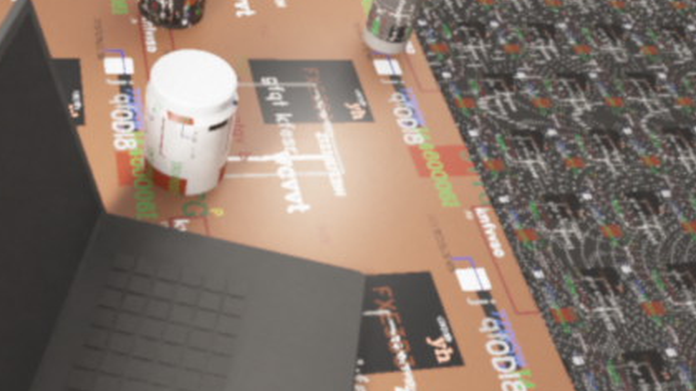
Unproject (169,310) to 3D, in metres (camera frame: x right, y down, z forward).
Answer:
(-0.140, 0.090, 0.690)

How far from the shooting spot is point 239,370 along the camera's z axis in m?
0.668

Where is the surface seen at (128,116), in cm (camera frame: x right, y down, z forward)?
(-21.0, -7.5, 84.1)

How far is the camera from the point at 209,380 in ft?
2.150

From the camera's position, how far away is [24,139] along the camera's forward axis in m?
0.590

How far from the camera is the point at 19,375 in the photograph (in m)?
0.591

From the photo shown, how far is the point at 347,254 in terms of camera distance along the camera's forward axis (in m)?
0.787

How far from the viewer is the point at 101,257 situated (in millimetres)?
709

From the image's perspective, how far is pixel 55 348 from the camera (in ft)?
2.113

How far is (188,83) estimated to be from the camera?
0.728m

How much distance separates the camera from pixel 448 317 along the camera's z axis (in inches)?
30.10
